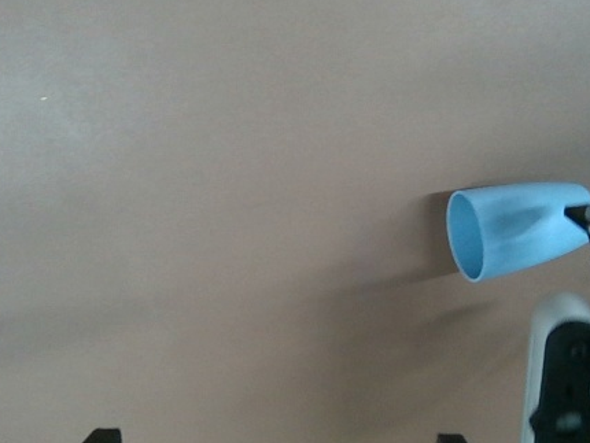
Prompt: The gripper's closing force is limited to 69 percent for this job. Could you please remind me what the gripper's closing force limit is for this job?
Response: The gripper's closing force limit is 69 percent.

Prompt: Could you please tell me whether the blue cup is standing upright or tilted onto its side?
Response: The blue cup is tilted onto its side.

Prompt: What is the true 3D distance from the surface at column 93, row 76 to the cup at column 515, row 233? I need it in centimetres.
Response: Looks like 36.5 cm.

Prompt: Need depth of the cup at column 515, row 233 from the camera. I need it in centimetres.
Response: It's roughly 42.0 cm from the lens.

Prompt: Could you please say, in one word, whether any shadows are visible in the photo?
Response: Yes

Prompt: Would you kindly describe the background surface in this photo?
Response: A plain, brownish-grey surface

